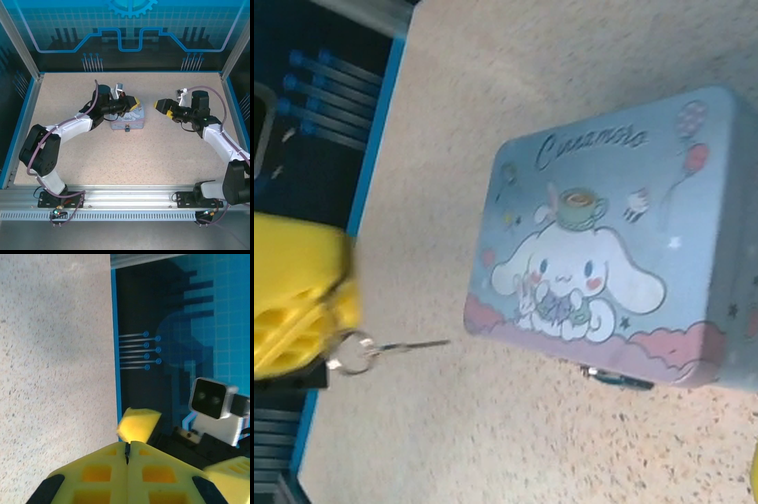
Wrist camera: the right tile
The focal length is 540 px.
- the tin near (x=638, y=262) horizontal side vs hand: right
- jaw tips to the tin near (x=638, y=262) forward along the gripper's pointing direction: 14.7 cm
